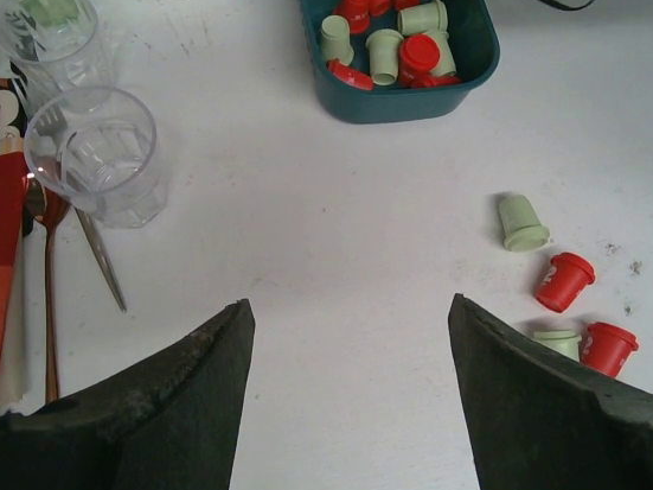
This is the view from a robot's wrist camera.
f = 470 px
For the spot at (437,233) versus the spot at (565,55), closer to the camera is the spot at (437,233).
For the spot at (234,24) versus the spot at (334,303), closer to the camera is the spot at (334,303).
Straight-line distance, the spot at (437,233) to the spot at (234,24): 28.2 cm.
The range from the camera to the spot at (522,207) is 39.3 cm.
